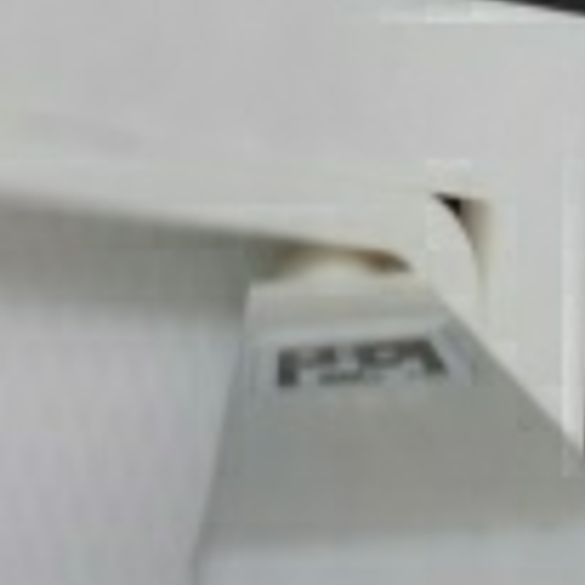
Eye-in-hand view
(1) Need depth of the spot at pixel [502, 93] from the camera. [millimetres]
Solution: 159
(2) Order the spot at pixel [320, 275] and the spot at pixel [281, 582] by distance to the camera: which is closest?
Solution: spot at pixel [281, 582]
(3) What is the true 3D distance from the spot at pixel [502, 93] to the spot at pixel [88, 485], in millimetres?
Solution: 95
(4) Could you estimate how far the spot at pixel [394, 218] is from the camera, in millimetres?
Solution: 160
